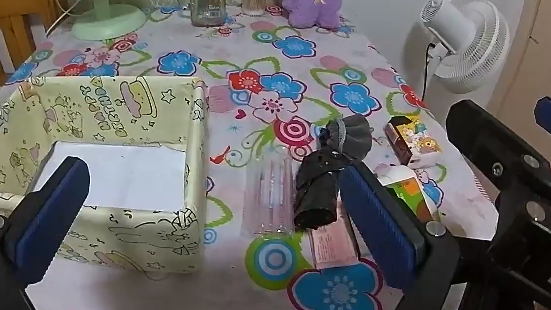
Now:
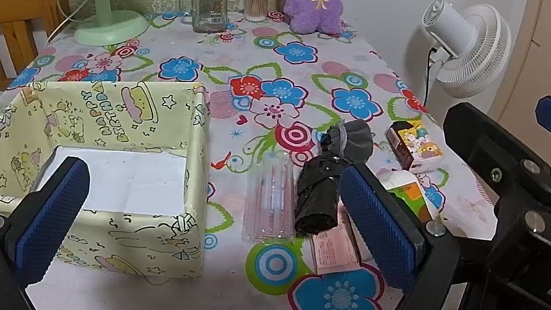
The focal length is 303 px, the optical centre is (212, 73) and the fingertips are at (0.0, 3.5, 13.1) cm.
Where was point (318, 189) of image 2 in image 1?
[317, 183]
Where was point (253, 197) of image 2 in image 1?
[252, 192]
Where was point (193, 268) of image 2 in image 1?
[193, 263]
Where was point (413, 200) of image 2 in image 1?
[411, 195]
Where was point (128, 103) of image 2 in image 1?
[127, 97]
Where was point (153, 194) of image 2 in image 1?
[152, 189]
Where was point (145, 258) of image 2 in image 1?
[145, 254]
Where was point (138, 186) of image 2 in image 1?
[137, 181]
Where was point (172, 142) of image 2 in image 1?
[171, 136]
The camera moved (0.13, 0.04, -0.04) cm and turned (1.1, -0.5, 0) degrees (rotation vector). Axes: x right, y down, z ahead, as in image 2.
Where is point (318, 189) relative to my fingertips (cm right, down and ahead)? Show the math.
In image 1: (317, 183)
Lens distortion: too large to triangulate
Depth by eye ≈ 24.2 cm
Right of the camera ≈ 9.4 cm
Down from the camera ≈ 10.2 cm
From the fingertips = (right, down, depth) − fingertips = (9.4, 10.2, 24.2) − (0.0, 3.5, 13.1) = (9.4, 6.7, 11.1) cm
If I closed now, would that point be between the fingertips? no
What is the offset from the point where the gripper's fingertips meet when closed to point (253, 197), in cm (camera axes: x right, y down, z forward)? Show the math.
In image 1: (252, 192)
Lens distortion: small
With the camera's turn undone = (252, 192) rotated by (-1.1, 0.5, 0) degrees = (255, 199)
Disparity in x = 255 − 253 = 2 px, too small to triangulate
Depth by eye ≈ 28.3 cm
Right of the camera ≈ 4.1 cm
Down from the camera ≈ 12.5 cm
From the fingertips = (right, down, depth) − fingertips = (4.1, 12.5, 28.3) − (0.0, 3.5, 13.1) = (4.1, 9.0, 15.2) cm
If I closed now, would that point be between the fingertips? no
